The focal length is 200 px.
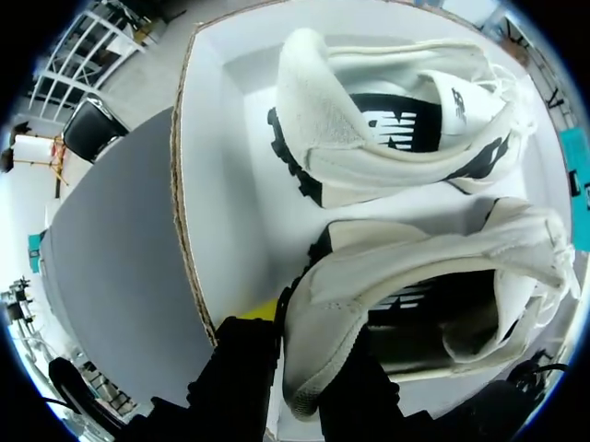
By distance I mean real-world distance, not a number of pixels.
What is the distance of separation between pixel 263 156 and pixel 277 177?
2.3 cm

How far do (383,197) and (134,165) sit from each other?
301 mm

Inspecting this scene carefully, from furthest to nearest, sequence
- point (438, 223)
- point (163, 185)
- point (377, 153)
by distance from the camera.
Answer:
point (163, 185)
point (438, 223)
point (377, 153)

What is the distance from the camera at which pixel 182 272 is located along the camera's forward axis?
0.18 m

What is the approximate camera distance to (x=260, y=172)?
16.1cm

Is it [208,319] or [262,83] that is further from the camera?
[262,83]

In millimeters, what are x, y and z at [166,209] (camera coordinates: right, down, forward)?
(-143, -18, 182)

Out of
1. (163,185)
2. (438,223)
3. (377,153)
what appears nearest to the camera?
(377,153)

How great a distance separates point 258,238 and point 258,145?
80mm

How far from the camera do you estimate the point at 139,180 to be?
0.19 metres

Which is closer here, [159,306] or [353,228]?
[353,228]

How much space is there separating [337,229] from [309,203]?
0.106 feet

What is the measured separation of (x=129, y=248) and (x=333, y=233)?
265 millimetres

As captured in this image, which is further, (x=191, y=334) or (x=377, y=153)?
(x=191, y=334)

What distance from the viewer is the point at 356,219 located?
0.15 metres

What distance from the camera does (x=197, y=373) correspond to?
19.7 cm

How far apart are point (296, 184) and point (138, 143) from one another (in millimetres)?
235

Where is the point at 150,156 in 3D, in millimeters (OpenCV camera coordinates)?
(-182, -88, 184)

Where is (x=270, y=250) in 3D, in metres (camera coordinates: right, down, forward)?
(-0.021, 0.020, 0.163)

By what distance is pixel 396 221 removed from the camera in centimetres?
14.9

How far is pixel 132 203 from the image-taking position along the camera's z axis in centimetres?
19.1

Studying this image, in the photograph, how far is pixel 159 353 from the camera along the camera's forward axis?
0.676 feet

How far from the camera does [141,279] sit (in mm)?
196
